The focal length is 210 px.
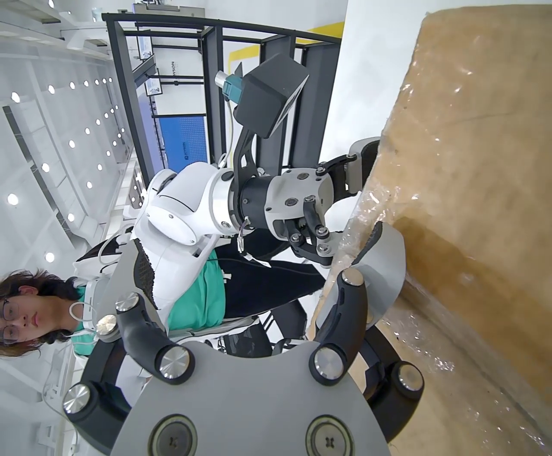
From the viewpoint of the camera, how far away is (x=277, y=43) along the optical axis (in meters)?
1.020

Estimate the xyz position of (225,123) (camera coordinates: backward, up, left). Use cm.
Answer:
(-93.0, 45.9, 16.8)

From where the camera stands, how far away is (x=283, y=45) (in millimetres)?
979

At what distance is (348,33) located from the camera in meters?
0.260

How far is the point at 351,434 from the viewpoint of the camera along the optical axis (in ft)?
0.146

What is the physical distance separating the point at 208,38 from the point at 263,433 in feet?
4.002

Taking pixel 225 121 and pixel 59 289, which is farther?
pixel 225 121

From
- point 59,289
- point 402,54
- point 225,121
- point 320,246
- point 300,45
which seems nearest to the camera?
point 320,246

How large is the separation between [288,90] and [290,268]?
72.4 centimetres

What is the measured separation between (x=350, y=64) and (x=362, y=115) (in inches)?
2.86

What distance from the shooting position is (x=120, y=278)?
0.311 feet

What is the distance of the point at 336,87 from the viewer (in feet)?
1.001

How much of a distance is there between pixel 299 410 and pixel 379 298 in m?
0.049

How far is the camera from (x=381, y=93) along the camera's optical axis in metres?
0.242

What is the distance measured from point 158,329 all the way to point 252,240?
0.691m

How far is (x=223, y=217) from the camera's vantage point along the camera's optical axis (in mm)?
221

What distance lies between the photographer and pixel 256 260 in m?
0.753

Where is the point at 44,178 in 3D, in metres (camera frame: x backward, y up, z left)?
(-3.452, 0.820, 3.769)

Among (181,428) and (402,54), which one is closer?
(181,428)

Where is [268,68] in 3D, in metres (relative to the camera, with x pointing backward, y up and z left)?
(-0.134, 0.105, -0.004)

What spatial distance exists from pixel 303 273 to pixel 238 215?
0.649 metres

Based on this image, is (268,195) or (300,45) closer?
(268,195)

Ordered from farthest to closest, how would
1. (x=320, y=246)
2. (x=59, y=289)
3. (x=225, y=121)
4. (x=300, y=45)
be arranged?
1. (x=300, y=45)
2. (x=225, y=121)
3. (x=59, y=289)
4. (x=320, y=246)
